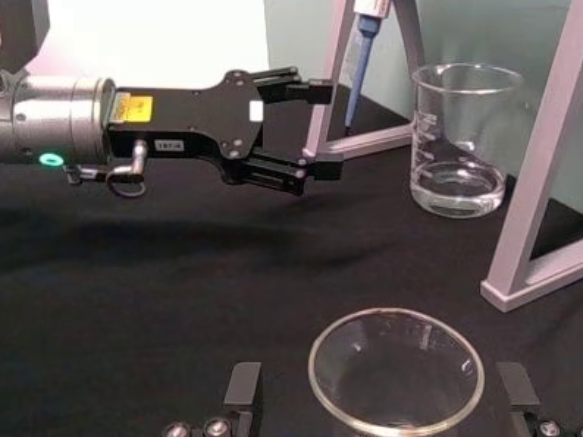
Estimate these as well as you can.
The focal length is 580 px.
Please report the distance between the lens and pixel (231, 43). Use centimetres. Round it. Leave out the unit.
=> 108
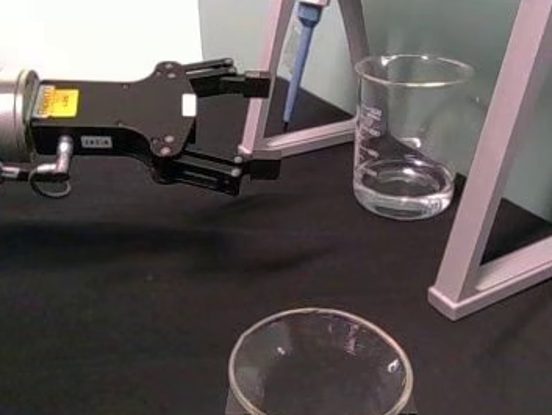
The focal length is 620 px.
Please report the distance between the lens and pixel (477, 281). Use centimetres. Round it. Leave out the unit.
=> 40
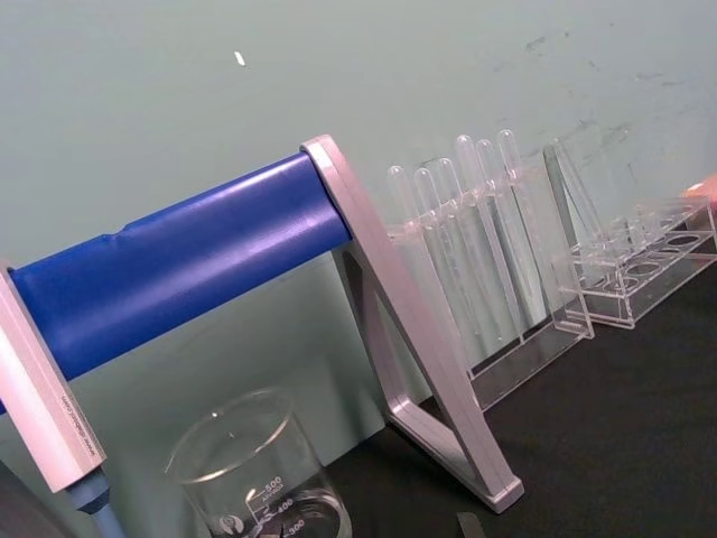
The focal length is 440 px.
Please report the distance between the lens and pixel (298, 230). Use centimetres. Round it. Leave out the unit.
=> 29
